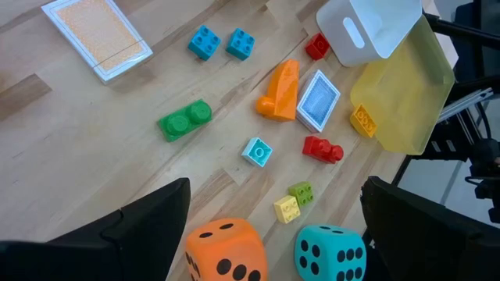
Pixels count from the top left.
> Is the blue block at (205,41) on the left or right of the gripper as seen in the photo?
From what I can see, left.
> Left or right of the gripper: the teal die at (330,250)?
It's right for the teal die at (330,250).
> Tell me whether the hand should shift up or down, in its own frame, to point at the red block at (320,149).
Move the gripper down.
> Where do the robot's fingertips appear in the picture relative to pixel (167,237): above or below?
The robot's fingertips appear above pixel (167,237) in the picture.
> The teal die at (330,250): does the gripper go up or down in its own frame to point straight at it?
It's down.
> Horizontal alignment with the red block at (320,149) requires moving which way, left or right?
It's right for the red block at (320,149).
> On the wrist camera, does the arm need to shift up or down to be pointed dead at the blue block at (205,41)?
Up, in the image.
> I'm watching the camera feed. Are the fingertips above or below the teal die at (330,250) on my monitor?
The fingertips appear above the teal die at (330,250) in the picture.
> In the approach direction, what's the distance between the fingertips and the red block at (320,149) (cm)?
Approximately 28.9 cm.
